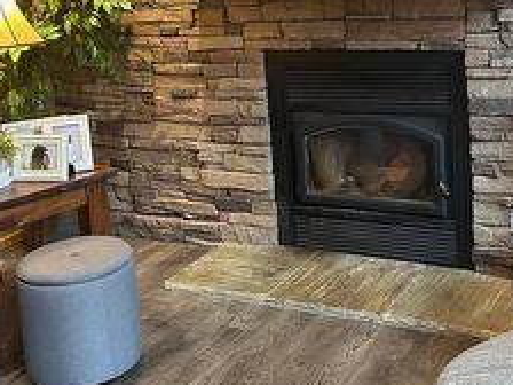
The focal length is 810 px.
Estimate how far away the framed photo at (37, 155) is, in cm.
291.4
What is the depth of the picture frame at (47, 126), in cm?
299.2
